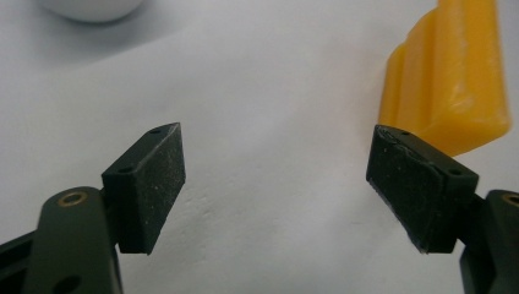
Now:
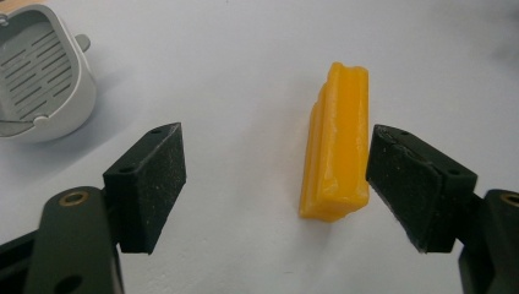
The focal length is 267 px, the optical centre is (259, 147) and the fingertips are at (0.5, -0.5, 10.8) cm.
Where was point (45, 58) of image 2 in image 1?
out of view
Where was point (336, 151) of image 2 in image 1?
[465, 65]
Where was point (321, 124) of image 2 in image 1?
[429, 47]
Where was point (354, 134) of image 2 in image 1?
[485, 48]
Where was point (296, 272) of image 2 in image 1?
[366, 224]
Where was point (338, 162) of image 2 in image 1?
[470, 77]
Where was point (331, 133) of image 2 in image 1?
[457, 47]
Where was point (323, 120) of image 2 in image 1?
[434, 42]
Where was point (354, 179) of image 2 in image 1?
[490, 100]
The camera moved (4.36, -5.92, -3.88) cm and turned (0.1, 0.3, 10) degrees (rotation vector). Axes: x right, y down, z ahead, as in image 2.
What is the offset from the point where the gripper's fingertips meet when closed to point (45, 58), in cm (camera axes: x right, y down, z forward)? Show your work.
In image 1: out of view, so can't triangulate
Depth by eye ≈ 22.7 cm
Right of the camera ≈ -18.4 cm
Down from the camera ≈ -7.7 cm
Offset = (right, down, depth) − fingertips = (-18.4, -7.7, 22.7) − (0.5, -0.5, 10.8) = (-18.9, -7.2, 11.9) cm
Between the fingers? no
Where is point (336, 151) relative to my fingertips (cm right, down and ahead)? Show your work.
In image 1: (465, 65)
Lens distortion: small
Without the rotation = (465, 65) rotated by (-0.1, -0.3, -10) degrees = (445, 32)
Parallax in y = 32 − 151 = -119 px
Pixels from centre = 32 − 147 = -115 px
Depth = (focal length × move down − pixels from centre × move ahead) ÷ parallax = (267 × (-5.92) − (-115) × (-3.88)) ÷ (-119) = (-1580.64 − 446.2) ÷ (-119) = -2026.84 ÷ (-119) = 17.0 cm
Right of the camera = (x − centre x) × depth ÷ focal length = (336 − 259) × 17.0 ÷ 267 = 4.9 cm
Down from the camera = (y − centre y) × depth ÷ focal length = (151 − 147) × 17.0 ÷ 267 = 0.3 cm
Offset = (right, down, depth) − fingertips = (4.9, 0.3, 17.0) − (0.5, -0.5, 10.8) = (4.4, 0.8, 6.2) cm
Between the fingers? no
